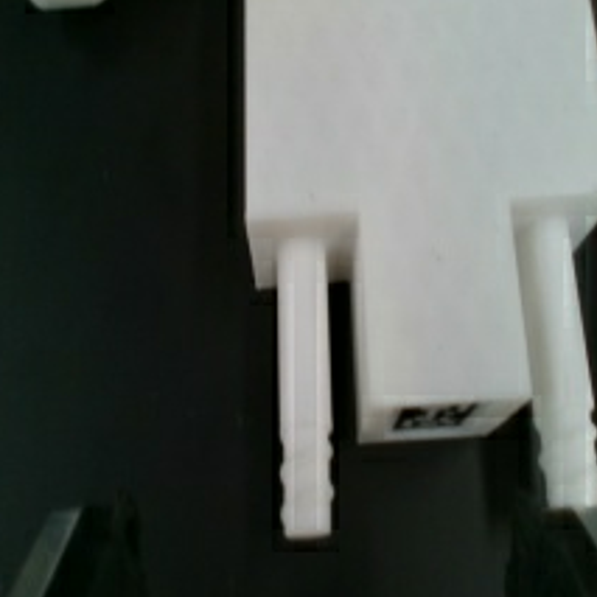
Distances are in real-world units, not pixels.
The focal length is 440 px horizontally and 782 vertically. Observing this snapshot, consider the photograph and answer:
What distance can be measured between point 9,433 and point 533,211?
0.159m

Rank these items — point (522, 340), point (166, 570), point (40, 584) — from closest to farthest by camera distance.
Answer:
point (40, 584) → point (522, 340) → point (166, 570)

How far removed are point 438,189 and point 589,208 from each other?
0.042 m

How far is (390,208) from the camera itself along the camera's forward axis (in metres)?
0.118

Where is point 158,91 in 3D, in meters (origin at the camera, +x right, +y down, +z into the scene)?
(-0.051, -0.042, 0.160)

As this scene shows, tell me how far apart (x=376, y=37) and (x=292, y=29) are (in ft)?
0.080

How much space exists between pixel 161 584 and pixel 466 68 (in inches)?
4.77

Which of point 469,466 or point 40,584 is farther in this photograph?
point 469,466

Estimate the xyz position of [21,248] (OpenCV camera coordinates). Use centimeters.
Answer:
(-9.4, -1.0, 15.0)

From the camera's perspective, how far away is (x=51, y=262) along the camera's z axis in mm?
149

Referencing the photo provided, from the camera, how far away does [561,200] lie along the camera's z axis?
11.8 centimetres

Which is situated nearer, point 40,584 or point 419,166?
point 40,584

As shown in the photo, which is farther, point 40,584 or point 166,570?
point 166,570

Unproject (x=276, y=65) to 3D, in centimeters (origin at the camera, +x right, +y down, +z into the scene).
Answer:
(-0.6, -3.8, 12.7)

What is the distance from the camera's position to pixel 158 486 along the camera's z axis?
13.5 centimetres

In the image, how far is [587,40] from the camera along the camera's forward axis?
0.127 meters

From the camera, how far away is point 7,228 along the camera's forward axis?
0.152 m

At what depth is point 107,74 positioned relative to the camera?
0.532 ft

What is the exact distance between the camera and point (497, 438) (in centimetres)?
13.5

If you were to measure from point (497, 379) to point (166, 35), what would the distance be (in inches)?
5.14

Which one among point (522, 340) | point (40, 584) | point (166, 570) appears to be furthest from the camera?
point (166, 570)

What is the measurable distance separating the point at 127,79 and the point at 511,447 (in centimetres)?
14.7

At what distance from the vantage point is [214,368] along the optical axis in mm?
141
